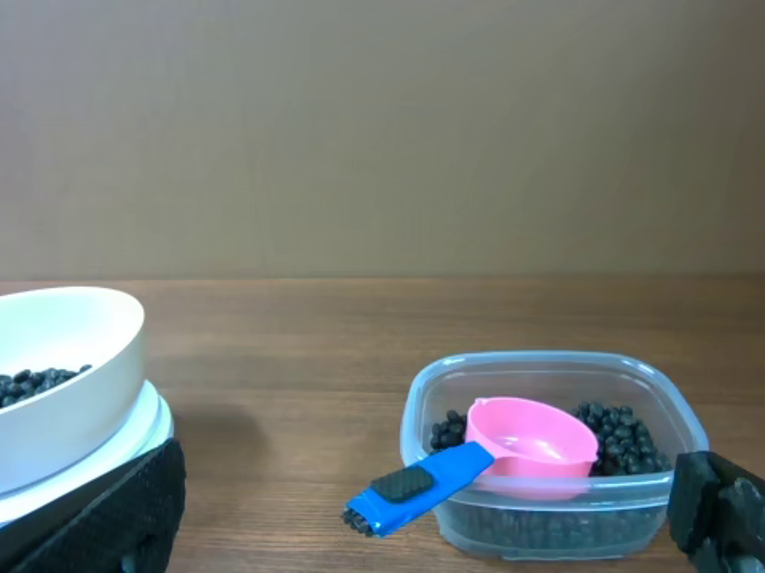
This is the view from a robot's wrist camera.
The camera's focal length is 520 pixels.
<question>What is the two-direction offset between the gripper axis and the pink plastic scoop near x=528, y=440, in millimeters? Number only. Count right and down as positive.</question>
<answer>56, 151</answer>
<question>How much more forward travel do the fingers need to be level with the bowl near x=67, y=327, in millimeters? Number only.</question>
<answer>269</answer>
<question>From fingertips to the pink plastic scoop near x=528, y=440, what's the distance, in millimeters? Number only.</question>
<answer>243</answer>
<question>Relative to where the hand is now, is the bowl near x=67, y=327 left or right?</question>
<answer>left</answer>
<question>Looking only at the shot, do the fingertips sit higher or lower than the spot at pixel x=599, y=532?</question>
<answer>higher</answer>
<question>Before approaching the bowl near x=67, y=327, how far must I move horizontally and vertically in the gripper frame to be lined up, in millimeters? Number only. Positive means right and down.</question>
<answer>-284, 120</answer>
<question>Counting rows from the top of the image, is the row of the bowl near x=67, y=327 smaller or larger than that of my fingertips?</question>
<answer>smaller</answer>
